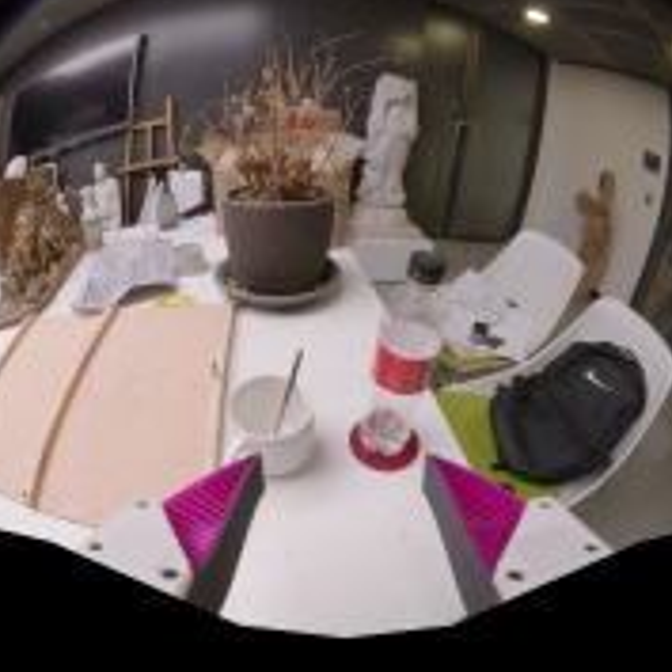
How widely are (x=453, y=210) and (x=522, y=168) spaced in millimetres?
1046

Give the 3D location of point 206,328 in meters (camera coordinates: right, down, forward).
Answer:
(-0.232, -0.014, 0.564)

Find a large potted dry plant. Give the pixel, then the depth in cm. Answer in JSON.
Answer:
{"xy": [282, 218], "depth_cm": 53.7}

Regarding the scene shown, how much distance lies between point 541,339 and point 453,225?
259.0 centimetres

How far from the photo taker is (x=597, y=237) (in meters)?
2.238

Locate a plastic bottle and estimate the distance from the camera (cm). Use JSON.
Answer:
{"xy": [404, 343], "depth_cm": 28.4}

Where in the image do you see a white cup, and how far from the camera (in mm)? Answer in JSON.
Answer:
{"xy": [271, 411], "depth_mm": 390}

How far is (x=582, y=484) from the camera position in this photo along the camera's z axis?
593 millimetres

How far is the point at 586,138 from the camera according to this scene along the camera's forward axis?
214.8 cm

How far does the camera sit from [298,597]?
238 millimetres

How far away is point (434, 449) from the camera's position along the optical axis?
396 mm

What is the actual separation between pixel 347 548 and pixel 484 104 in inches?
142.10

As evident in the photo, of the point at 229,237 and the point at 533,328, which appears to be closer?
the point at 229,237

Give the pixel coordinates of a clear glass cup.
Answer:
(389, 427)

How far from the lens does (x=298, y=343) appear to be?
21.83 inches

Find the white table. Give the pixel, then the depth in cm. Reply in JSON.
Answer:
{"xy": [339, 522], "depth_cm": 31.3}

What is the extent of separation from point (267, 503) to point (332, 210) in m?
0.506

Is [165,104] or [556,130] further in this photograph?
[556,130]

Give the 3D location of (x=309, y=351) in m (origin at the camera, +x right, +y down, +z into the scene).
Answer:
(-0.044, 0.025, 0.542)

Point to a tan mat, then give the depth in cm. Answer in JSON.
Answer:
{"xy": [100, 400], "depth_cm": 39.9}

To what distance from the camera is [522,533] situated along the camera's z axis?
0.245ft

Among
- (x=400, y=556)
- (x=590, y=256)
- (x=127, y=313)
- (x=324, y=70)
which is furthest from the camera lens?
(x=590, y=256)

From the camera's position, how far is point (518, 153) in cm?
282.8
